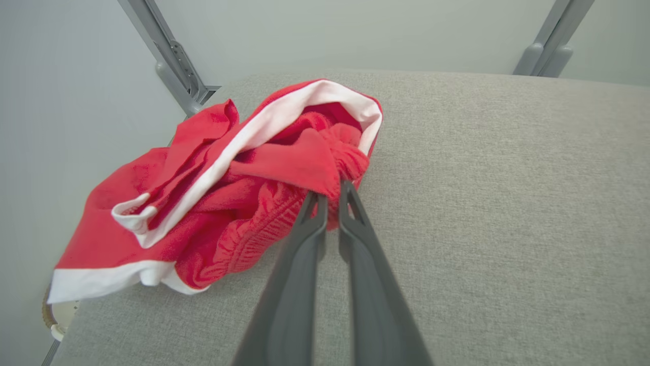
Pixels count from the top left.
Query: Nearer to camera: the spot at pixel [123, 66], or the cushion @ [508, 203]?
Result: cushion @ [508, 203]
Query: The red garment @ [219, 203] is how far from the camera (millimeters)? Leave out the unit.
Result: 144
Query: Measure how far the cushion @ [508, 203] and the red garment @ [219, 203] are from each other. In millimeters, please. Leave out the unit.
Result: 224
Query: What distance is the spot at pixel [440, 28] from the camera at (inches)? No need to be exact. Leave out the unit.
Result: 23
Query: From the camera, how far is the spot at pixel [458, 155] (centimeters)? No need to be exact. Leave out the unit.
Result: 24
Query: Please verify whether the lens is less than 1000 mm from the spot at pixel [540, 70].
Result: yep
